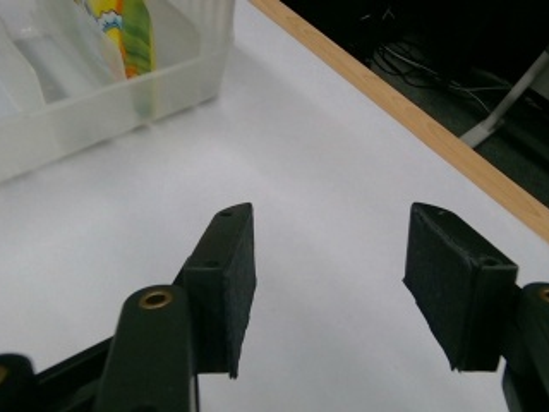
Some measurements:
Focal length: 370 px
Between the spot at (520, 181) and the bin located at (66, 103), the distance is 1.589 m.
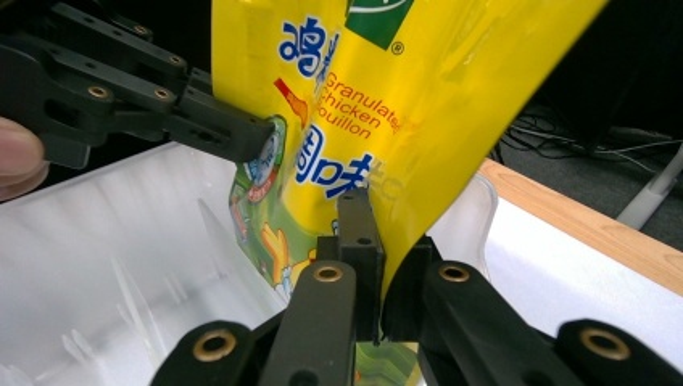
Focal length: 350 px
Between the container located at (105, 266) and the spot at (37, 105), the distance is 0.090 m.
